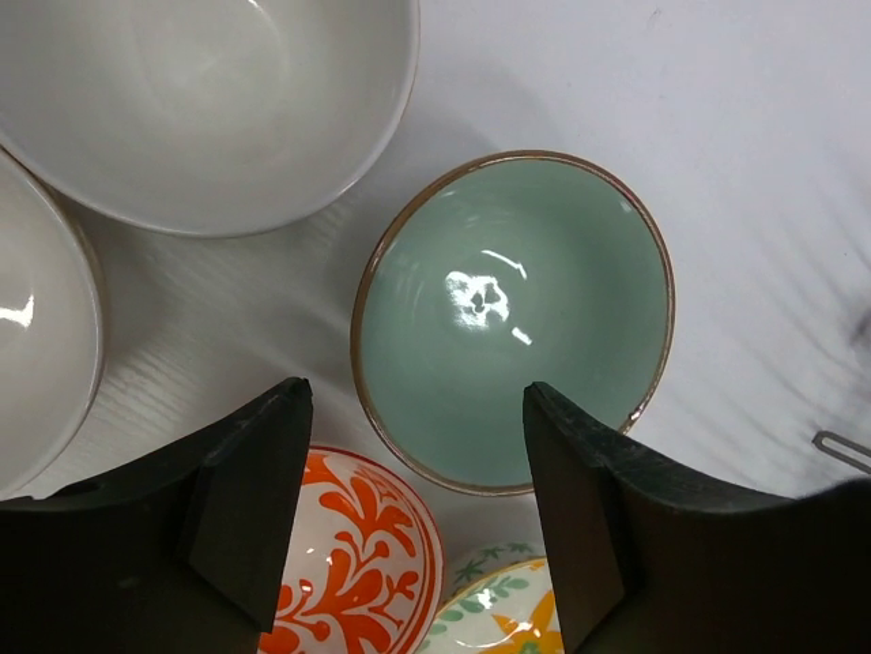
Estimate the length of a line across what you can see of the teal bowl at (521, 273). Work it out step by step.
Real size: about 12.0 cm
Opposite edges: (365, 408), (657, 227)
Apparent size = sqrt((657 - 365)^2 + (408 - 227)^2) = 344 px
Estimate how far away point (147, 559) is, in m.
0.068
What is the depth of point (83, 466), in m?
0.205
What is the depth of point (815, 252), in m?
0.290
